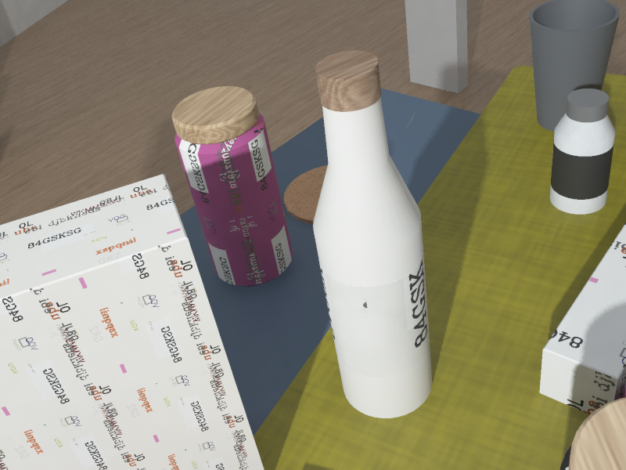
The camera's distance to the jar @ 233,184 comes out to 507 mm.
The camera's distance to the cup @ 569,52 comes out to 620 mm.
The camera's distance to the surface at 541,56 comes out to 642 mm.
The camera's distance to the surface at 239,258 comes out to 549 mm.
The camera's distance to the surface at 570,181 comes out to 568 mm.
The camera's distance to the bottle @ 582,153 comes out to 548 mm.
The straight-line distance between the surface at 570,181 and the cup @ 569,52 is 130 mm.
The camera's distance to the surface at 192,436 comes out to 381 mm.
